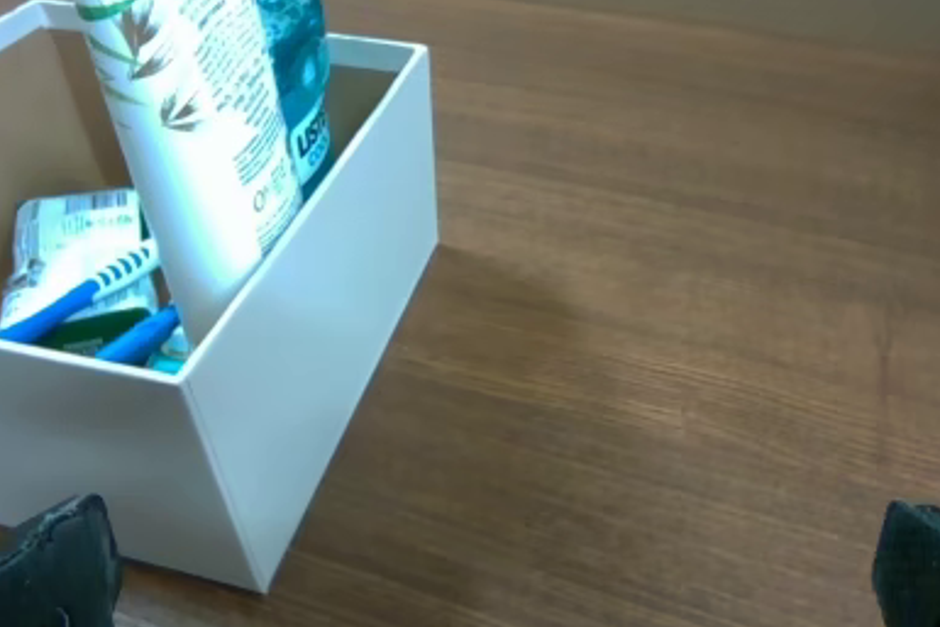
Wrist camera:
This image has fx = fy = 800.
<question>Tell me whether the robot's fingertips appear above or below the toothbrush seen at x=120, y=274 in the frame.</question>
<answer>The robot's fingertips appear below the toothbrush seen at x=120, y=274 in the frame.</answer>
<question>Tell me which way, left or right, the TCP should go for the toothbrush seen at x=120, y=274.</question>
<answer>That's left.</answer>
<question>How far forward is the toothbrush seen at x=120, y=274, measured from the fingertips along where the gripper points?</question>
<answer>Roughly 0.209 m.</answer>
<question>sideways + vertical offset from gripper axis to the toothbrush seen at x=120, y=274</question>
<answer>The gripper should go 0.160 m to the left and 0.070 m down.</answer>
